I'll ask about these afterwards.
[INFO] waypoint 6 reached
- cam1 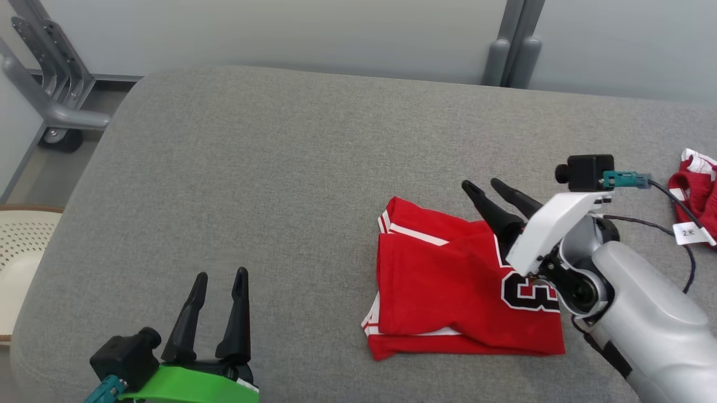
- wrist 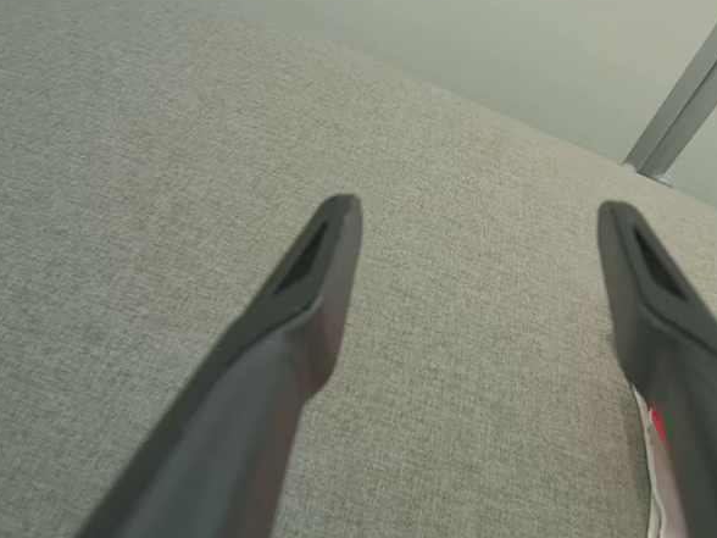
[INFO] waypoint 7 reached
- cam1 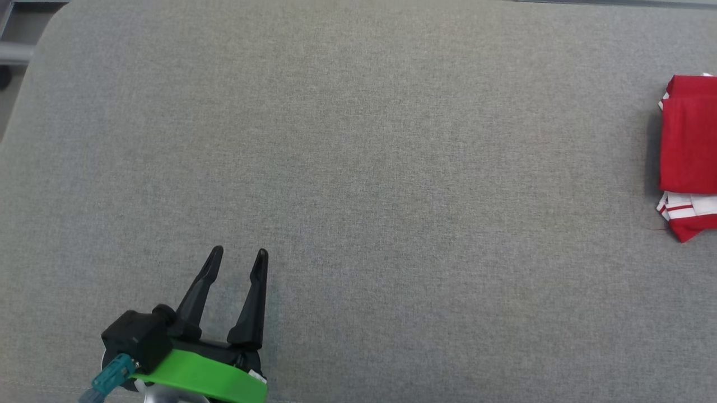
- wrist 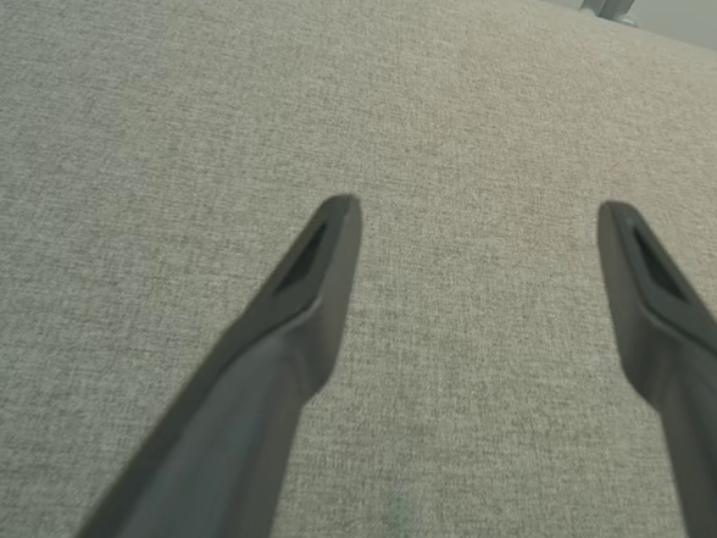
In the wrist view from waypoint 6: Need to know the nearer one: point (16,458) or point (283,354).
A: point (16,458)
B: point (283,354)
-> B
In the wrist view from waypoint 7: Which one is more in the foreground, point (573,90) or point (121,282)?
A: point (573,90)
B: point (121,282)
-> B
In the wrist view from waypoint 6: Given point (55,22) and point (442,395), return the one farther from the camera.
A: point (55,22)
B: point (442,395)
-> A
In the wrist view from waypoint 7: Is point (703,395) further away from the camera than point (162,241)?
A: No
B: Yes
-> A
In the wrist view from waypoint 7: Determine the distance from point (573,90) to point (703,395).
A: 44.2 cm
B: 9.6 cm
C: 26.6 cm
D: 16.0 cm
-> C
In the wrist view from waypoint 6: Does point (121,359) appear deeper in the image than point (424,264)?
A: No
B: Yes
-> A
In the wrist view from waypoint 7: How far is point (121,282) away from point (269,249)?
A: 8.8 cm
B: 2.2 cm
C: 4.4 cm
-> C
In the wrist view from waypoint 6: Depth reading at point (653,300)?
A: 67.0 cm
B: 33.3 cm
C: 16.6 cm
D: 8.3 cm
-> D
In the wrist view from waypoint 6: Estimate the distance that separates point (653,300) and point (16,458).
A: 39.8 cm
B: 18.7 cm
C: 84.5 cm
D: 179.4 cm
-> B
